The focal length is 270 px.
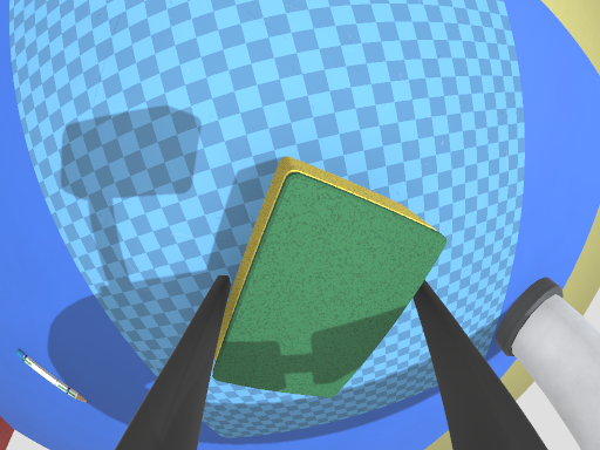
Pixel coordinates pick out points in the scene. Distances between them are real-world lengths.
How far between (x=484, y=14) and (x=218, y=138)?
0.535ft

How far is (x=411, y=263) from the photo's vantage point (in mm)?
97

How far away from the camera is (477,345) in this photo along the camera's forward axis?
0.202m

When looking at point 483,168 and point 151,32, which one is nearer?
point 151,32

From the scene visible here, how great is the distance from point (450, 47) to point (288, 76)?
0.086 m

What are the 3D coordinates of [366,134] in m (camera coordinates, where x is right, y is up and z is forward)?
(0.030, 0.042, 0.117)

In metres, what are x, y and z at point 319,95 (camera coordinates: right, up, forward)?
(0.008, 0.056, 0.107)

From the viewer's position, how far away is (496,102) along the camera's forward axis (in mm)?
115

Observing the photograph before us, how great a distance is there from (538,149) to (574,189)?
85 millimetres

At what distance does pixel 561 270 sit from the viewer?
0.189 metres

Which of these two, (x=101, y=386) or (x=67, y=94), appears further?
(x=101, y=386)

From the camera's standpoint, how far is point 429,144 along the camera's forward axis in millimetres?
122

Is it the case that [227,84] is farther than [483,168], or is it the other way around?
[483,168]

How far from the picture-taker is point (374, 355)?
179mm

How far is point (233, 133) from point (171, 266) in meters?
0.076

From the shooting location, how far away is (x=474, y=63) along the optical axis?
0.106 meters

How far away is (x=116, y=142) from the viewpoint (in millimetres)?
102
